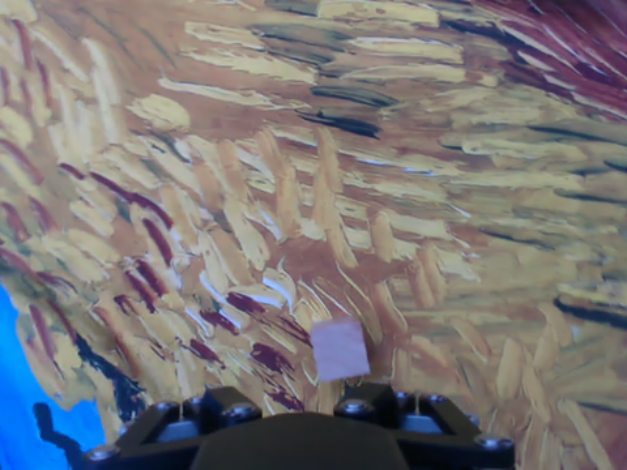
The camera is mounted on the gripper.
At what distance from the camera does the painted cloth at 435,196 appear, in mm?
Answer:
It's 367 millimeters away.
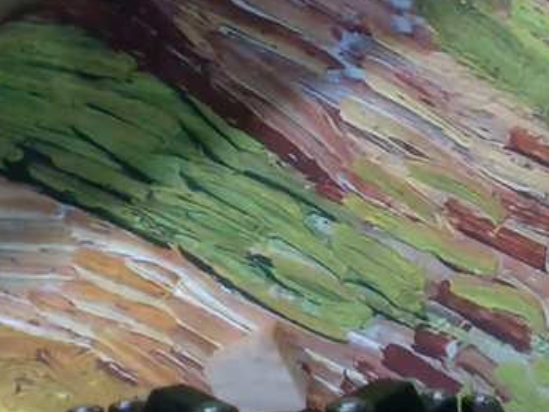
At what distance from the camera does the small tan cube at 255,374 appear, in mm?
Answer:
It's 276 millimeters away.
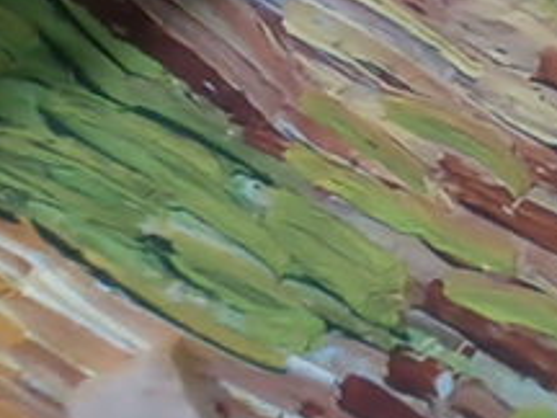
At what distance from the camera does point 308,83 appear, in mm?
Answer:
It's 321 millimeters away.
